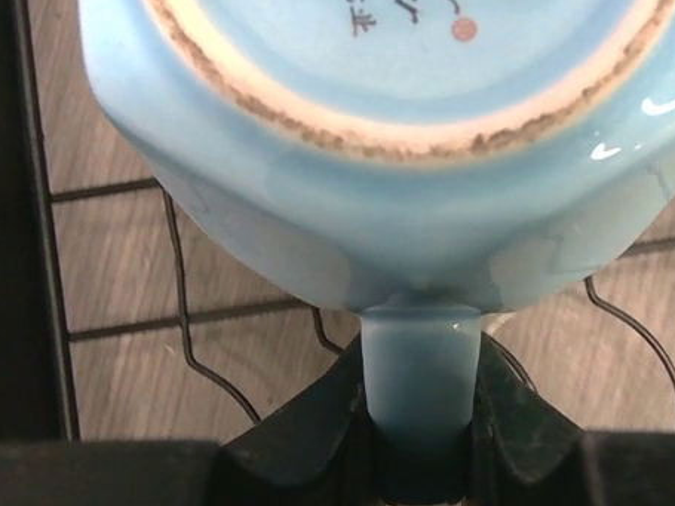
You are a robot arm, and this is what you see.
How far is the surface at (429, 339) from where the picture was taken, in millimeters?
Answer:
Roughly 91 mm.
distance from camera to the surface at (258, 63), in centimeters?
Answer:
Approximately 6.9 cm.
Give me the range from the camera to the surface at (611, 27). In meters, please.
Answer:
Maybe 0.065 m.
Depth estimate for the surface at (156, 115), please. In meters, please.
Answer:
Depth: 0.073 m.
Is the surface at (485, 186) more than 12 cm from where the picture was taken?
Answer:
no
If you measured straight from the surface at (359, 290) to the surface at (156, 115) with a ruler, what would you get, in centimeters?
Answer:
About 3.2 cm.
